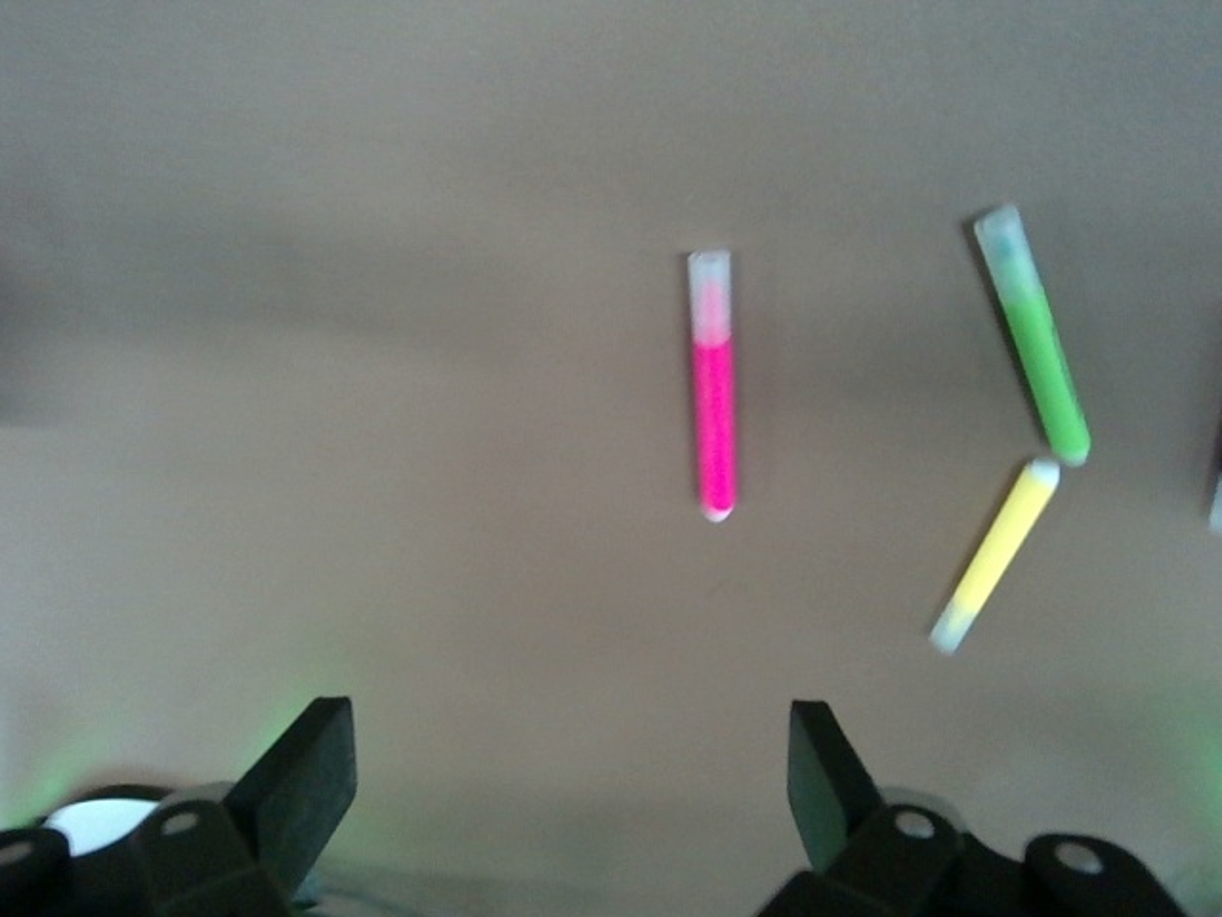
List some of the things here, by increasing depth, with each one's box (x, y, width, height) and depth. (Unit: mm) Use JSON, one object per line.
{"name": "green marker", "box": [974, 204, 116, 262], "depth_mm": 276}
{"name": "pink marker", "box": [687, 250, 48, 272], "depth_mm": 286}
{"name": "yellow marker", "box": [930, 458, 130, 195], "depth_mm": 348}

